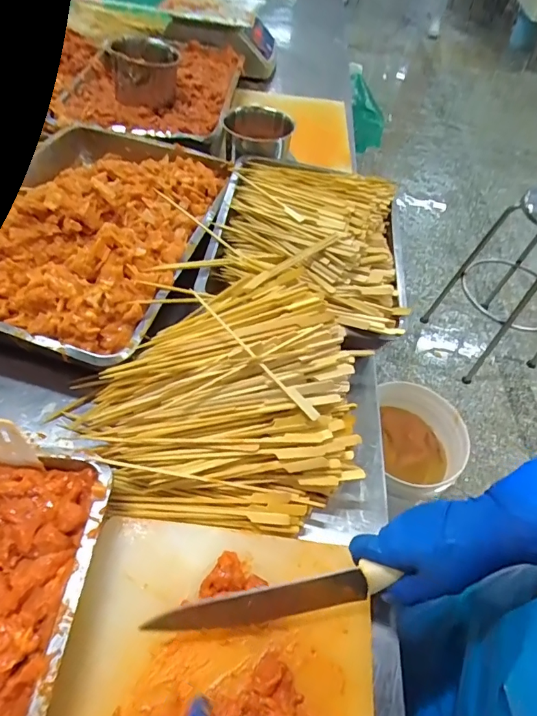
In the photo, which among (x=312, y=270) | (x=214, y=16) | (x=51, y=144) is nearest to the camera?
(x=312, y=270)

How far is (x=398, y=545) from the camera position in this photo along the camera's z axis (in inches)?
14.69

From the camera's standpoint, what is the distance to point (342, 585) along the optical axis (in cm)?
38.3

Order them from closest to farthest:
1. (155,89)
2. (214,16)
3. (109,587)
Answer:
(109,587) < (155,89) < (214,16)

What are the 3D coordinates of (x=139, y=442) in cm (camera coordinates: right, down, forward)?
(-13.9, 9.1, 46.8)

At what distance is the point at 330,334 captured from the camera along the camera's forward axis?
47.9cm

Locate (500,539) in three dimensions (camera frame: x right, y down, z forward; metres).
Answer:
(0.180, 0.141, 0.336)

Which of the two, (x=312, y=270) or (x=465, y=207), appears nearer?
(x=312, y=270)

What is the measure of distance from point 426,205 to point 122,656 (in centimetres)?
271.9

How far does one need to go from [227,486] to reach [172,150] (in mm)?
645

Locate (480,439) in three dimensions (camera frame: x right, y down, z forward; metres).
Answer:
(0.751, 0.289, 1.537)

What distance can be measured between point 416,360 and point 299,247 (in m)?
1.302

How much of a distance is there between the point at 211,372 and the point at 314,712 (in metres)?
0.322

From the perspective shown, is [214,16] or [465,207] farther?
[465,207]

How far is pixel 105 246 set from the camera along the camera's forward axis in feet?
1.799

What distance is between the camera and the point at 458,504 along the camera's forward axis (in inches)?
14.76

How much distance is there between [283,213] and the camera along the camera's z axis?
0.655 meters

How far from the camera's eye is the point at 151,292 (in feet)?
1.851

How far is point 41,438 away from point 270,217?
43.6cm

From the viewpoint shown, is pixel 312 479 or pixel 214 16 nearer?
pixel 312 479

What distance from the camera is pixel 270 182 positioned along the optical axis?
722 millimetres

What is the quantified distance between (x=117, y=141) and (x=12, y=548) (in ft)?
2.462

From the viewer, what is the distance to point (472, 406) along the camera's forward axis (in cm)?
162.9
